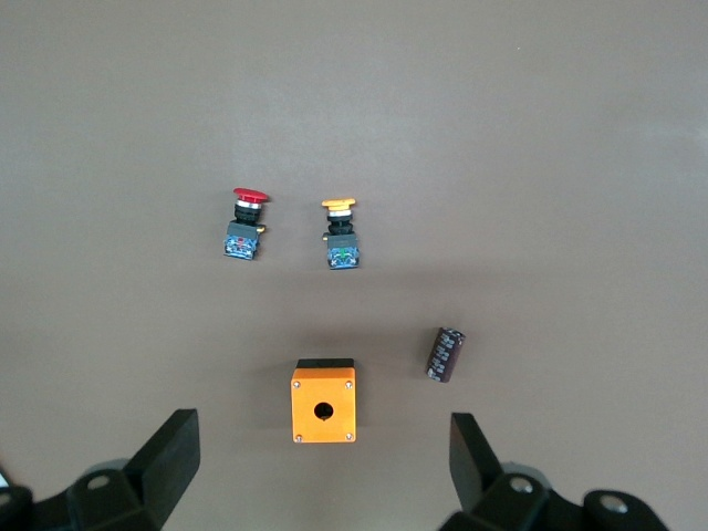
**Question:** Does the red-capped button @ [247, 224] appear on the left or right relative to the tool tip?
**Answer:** left

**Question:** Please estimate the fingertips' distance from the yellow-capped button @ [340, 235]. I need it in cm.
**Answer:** 34.5

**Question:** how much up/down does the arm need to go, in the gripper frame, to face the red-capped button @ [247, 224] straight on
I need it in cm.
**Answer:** 7.1 up

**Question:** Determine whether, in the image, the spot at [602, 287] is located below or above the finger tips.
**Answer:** above

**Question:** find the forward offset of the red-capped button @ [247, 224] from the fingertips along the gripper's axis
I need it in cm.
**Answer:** 34.1

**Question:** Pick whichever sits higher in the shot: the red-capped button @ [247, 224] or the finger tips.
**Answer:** the red-capped button @ [247, 224]

